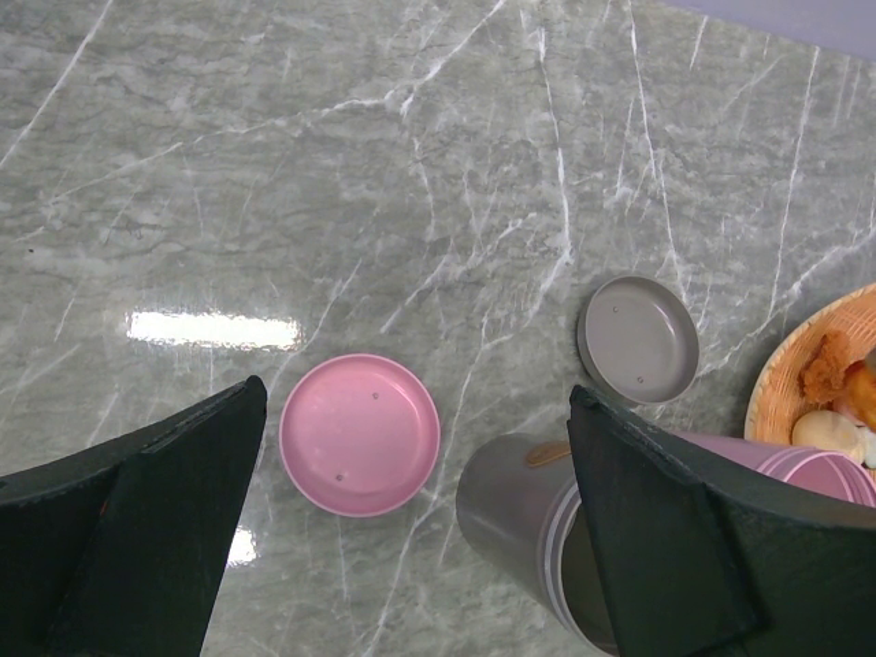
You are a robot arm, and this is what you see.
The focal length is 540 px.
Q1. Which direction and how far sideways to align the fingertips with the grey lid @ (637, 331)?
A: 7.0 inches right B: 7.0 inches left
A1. A

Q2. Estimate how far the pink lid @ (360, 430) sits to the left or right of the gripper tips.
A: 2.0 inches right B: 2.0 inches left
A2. B

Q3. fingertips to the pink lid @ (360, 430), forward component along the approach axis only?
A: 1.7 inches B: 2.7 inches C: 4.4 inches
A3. C

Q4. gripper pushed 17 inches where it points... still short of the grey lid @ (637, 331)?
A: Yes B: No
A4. B

